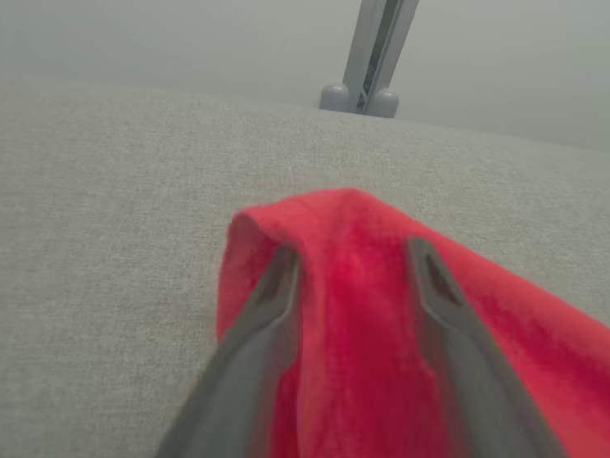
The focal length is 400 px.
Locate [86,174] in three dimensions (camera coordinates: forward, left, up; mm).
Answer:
(211, 106, 27)

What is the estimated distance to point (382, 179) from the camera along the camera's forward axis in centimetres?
24.3

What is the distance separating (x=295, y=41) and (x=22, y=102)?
0.352 m

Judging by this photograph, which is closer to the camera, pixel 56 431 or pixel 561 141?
pixel 56 431

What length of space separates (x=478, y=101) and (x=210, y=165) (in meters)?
0.505

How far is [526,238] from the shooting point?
0.732 ft

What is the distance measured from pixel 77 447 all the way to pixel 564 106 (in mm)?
712

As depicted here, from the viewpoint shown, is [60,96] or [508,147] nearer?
[60,96]

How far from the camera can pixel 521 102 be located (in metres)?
0.582

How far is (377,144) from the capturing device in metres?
0.272

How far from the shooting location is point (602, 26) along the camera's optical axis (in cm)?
48.5

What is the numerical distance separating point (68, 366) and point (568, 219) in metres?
0.276

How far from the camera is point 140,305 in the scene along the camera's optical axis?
0.165 m

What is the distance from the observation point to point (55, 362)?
0.148 m

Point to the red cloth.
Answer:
[575, 417]

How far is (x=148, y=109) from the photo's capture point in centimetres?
26.3

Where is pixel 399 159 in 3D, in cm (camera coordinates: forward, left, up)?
(26.3, -6.3, 4.7)

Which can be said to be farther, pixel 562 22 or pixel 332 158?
pixel 562 22
